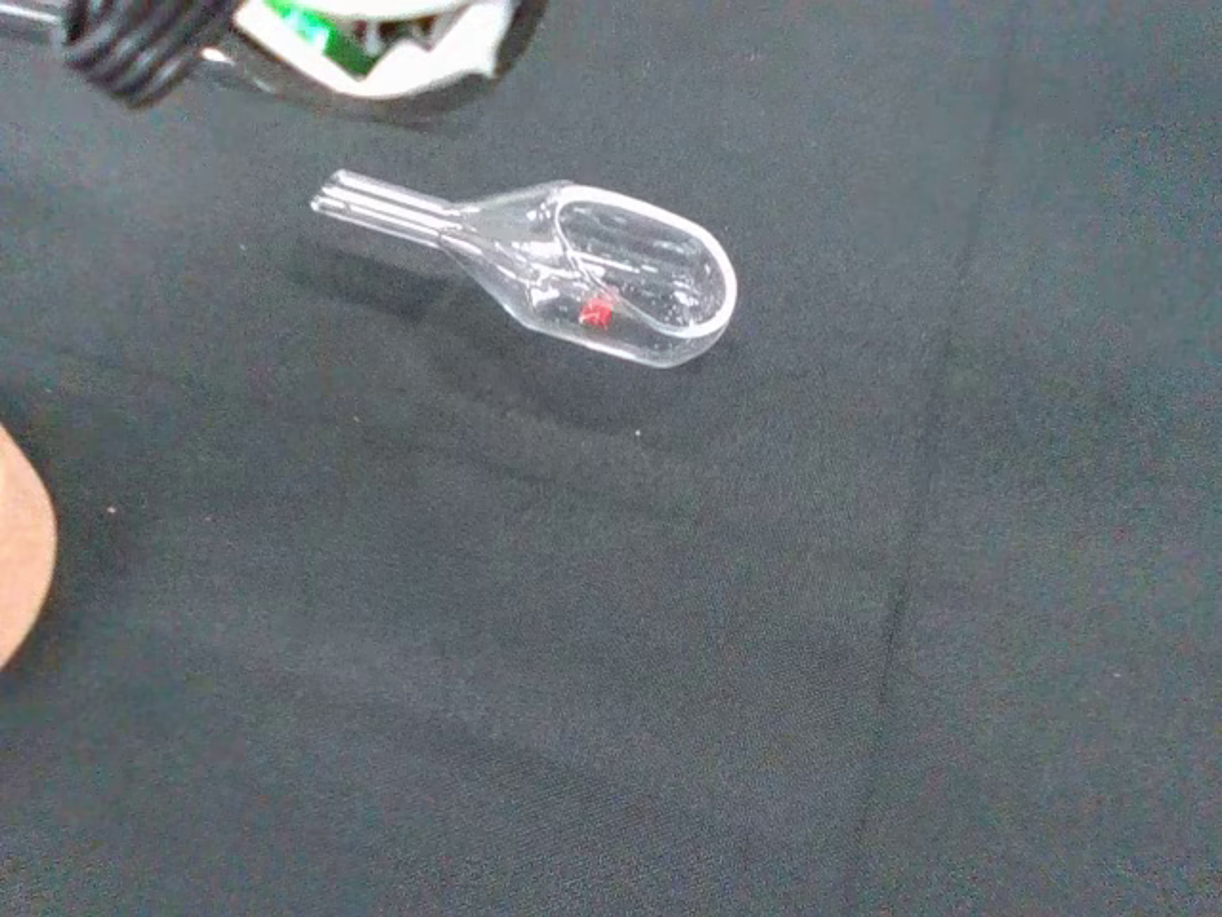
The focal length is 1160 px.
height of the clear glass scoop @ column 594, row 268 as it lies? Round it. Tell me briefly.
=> It's 2 cm tall.
